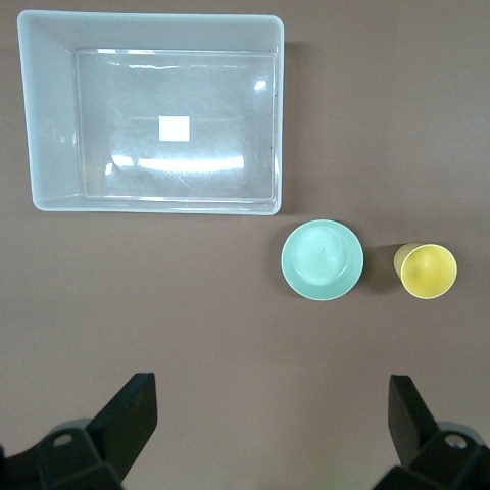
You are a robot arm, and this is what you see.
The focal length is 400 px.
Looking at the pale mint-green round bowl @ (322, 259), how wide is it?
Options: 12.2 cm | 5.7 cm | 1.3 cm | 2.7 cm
12.2 cm
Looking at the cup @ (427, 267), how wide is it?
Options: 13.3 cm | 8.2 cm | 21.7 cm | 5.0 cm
8.2 cm
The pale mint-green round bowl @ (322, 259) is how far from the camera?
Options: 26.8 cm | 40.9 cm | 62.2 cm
62.2 cm
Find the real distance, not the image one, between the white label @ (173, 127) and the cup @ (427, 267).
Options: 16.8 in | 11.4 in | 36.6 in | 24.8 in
16.8 in
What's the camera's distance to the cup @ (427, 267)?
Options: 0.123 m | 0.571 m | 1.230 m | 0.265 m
0.571 m
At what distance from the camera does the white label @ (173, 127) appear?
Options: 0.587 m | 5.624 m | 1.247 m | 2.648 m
0.587 m
